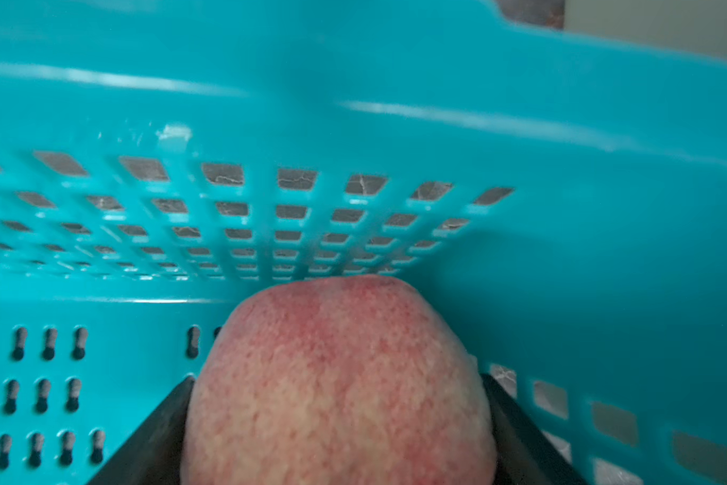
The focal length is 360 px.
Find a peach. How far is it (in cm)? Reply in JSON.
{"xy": [339, 440], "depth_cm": 6.6}
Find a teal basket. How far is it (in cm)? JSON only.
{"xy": [95, 156], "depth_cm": 5.1}
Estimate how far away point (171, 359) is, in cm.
12.4
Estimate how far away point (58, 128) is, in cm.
4.6
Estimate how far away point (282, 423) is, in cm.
6.7
